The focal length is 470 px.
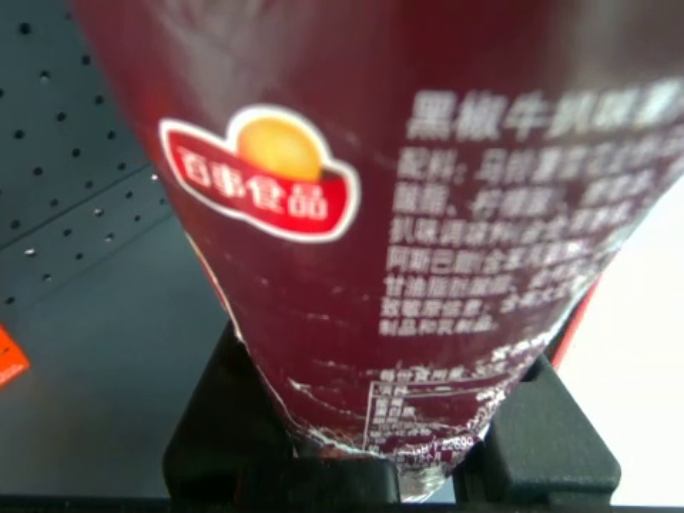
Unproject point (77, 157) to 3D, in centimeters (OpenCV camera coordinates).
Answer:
(-16.1, -6.0, 27.7)

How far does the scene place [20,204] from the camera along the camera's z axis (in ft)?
0.858

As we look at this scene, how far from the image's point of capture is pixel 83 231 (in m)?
0.308

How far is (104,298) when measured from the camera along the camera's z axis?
31.6cm

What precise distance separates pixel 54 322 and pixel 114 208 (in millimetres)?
86

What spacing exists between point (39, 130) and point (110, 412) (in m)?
0.166

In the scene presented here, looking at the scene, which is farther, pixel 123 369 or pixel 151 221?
pixel 151 221

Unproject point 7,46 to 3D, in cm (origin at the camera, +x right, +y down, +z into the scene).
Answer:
(-16.0, -10.1, 21.7)

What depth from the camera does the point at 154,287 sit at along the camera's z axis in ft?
1.077

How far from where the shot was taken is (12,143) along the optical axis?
0.791 ft

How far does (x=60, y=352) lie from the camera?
287 mm

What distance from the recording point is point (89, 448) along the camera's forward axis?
0.256 m

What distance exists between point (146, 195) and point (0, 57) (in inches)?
5.26

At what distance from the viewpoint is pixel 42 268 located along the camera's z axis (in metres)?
0.294

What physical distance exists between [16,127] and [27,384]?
14.9cm

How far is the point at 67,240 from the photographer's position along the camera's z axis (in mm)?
300

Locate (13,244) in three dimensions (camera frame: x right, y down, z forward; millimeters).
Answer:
(-196, -7, 269)

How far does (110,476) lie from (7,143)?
18.7 cm

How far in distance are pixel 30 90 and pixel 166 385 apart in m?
0.181

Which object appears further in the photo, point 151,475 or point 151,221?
point 151,221
